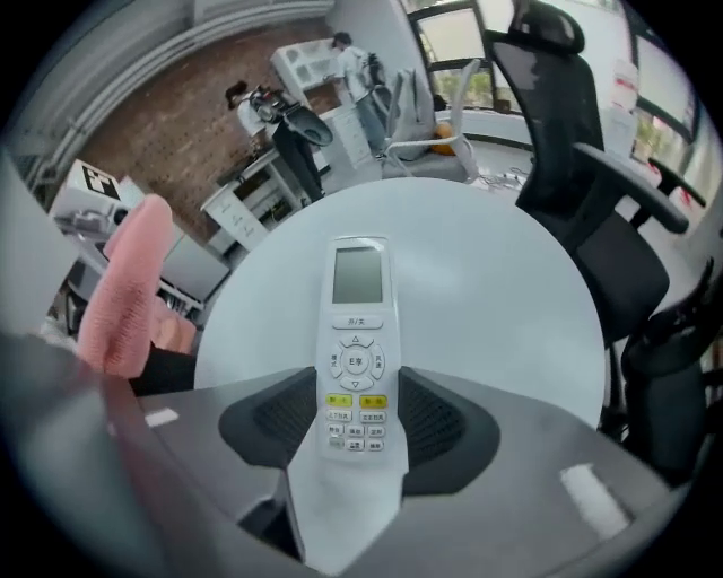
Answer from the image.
What's the distance from my viewpoint to the point at <364, 171>? Use cm. No need to be exact. Say it as you would aloud. One hundred ninety-eight centimetres
What is the range offset of the point at <486, 176> behind the point at <511, 269>? Use cm. No need to be exact. Say it as you would aloud. One hundred eight centimetres
What's the range from the camera to the point at <229, 264>? Use cm. No need to be exact. Say it as you would aloud. One hundred ninety-one centimetres
What's the depth to the point at <498, 338>? Use cm. No need to be exact. Say it as you would aloud. Ten centimetres
From the camera, how far is the point at <384, 333>? Use cm. No need to be exact. Say it as you would aloud. Eleven centimetres
Range to the point at <468, 361>? Use cm. No need to be exact. Say it as you would aloud. Ten centimetres
Can you measure the point at <498, 338> to the point at <229, 264>? Use cm. No need to be exact. Say it as you would aloud. Two hundred fifty-eight centimetres
